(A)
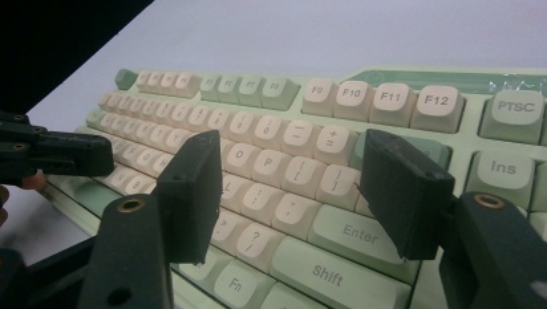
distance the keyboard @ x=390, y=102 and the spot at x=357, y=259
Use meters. 0.070 metres
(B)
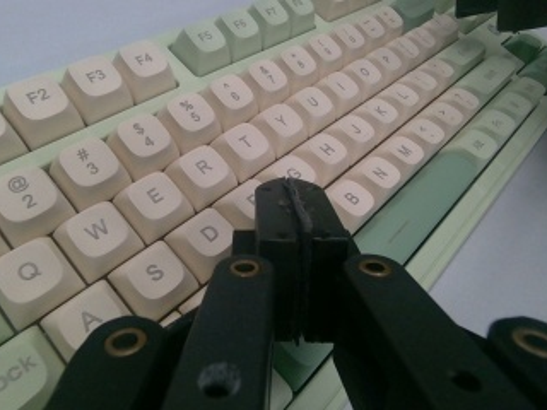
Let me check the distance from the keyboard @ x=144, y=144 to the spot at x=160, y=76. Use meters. 0.032 metres
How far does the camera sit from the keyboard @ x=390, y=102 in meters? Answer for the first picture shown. 0.130 metres
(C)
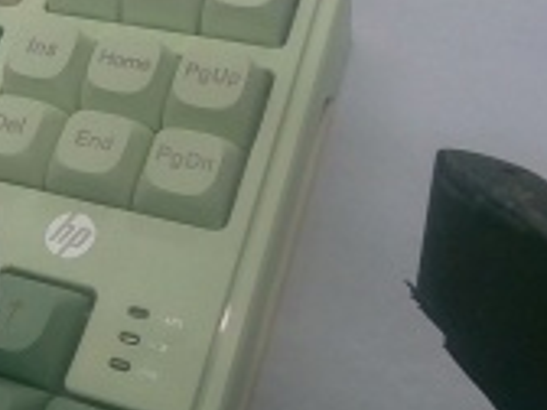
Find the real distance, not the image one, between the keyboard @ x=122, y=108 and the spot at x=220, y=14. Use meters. 0.030 metres
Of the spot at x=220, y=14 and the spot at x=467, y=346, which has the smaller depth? the spot at x=467, y=346
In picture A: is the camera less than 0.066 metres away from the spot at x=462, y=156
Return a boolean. false
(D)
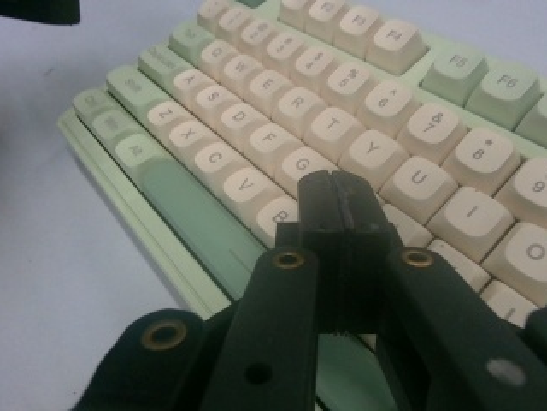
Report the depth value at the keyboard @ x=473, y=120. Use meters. 0.120 metres
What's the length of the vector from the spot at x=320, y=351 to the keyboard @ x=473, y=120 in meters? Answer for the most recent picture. 0.092 metres
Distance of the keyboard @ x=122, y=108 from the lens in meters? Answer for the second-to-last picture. 0.142 metres
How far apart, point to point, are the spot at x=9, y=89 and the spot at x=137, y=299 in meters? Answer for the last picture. 0.192 metres
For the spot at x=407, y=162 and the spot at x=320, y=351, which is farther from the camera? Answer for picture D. the spot at x=407, y=162
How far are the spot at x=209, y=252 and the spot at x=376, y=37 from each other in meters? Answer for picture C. 0.095 metres
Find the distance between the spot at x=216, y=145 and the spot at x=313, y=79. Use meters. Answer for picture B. 0.059 metres
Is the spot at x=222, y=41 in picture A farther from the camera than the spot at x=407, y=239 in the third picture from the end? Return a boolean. true
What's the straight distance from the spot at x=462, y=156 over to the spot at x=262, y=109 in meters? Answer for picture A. 0.106 metres
